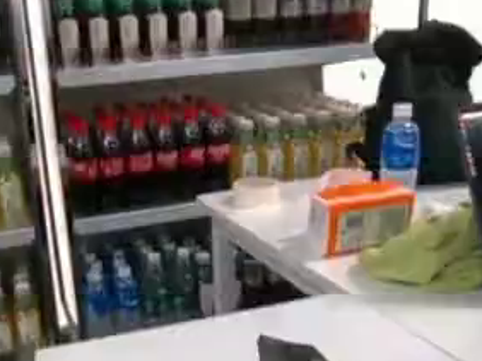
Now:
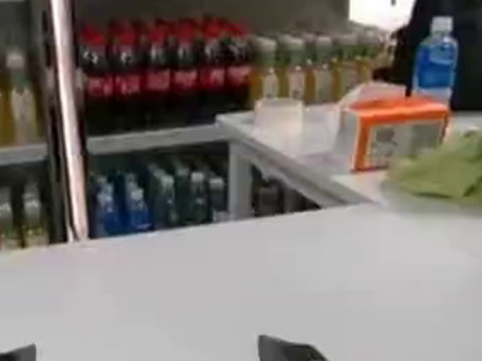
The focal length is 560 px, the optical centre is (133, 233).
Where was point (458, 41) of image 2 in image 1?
[419, 125]
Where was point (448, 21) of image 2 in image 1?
[408, 107]
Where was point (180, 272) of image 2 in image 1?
out of view
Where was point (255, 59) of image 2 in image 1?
[233, 137]
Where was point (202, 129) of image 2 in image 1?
[185, 206]
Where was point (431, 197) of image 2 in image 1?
[399, 284]
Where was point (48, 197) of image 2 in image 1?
[38, 278]
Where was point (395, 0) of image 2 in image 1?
[365, 75]
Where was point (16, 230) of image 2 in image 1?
[7, 312]
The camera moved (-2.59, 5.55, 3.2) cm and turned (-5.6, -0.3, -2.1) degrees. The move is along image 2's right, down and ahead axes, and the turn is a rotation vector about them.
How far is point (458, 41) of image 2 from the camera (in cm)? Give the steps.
In image 1: (419, 125)
Lens distortion: too large to triangulate
Estimated depth ~ 116.0 cm
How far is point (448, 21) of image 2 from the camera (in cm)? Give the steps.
In image 1: (408, 107)
Lens distortion: too large to triangulate
Estimated depth ~ 93.9 cm
